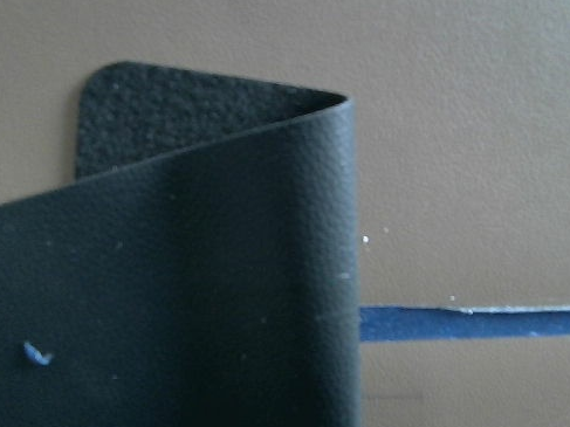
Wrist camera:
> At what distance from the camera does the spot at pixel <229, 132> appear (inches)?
The distance from the camera to the spot at pixel <229, 132> is 4.9 inches.
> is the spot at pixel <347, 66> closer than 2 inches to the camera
No.
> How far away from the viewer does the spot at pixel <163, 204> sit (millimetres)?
The spot at pixel <163, 204> sits 126 millimetres from the camera.
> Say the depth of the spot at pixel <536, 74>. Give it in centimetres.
From the viewpoint of this photo, the spot at pixel <536, 74> is 12.7 centimetres away.
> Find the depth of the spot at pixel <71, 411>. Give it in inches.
The z-distance from the camera to the spot at pixel <71, 411> is 5.5 inches.
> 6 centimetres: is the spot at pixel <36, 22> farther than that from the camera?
Yes.
